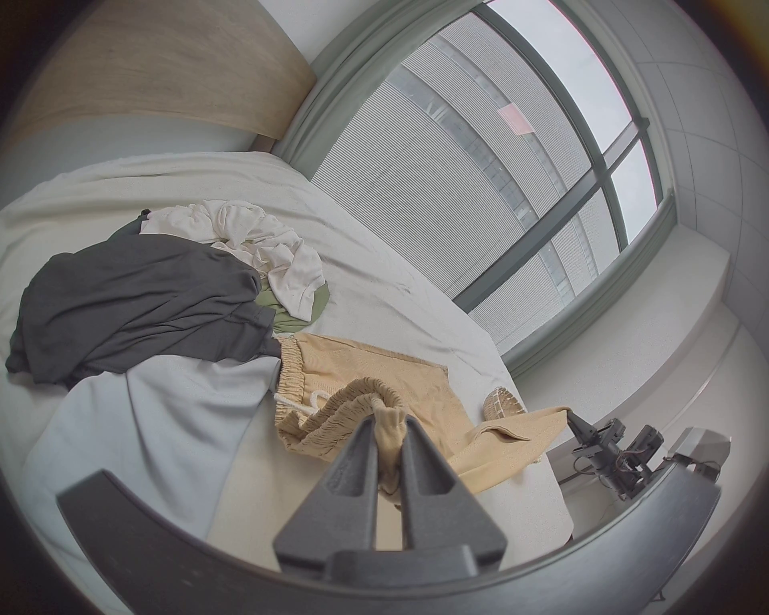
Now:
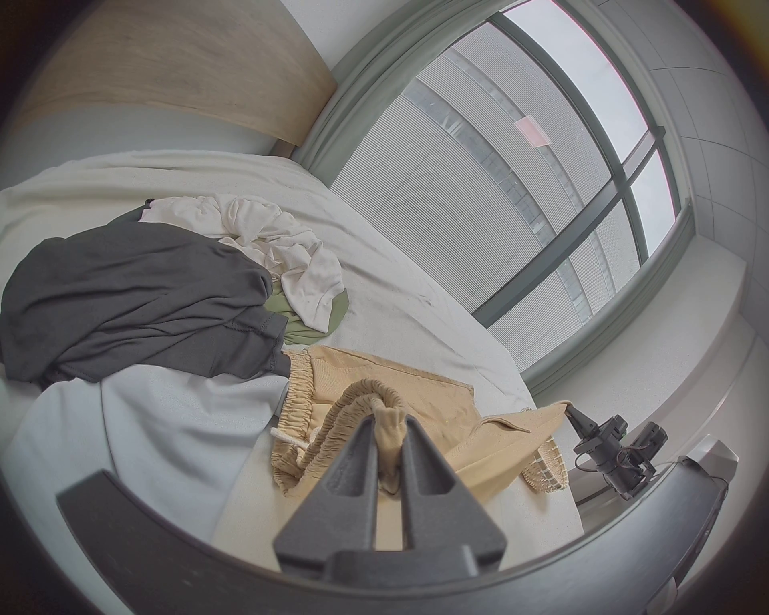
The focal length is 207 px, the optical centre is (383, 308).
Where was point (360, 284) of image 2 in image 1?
[340, 275]
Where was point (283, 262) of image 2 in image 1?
[269, 261]
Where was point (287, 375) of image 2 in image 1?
[279, 354]
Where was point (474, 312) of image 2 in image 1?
[455, 297]
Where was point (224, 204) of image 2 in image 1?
[214, 211]
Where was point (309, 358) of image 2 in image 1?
[295, 341]
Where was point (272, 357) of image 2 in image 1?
[264, 342]
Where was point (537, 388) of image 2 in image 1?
[518, 369]
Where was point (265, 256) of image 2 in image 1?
[253, 256]
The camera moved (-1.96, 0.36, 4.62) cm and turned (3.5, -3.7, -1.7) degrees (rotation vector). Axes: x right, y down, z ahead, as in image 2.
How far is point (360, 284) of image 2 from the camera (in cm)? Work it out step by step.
Match in image 1: (340, 275)
Lens distortion: small
Without the rotation = (340, 275) rotated by (-3.5, 3.7, 1.7) degrees = (355, 287)
Disparity in x = 355 - 360 = -5 px, too small to triangulate
Depth ≈ 48.5 cm
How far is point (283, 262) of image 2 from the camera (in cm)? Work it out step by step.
Match in image 1: (269, 261)
Lens distortion: too large to triangulate
Depth ≈ 28.0 cm
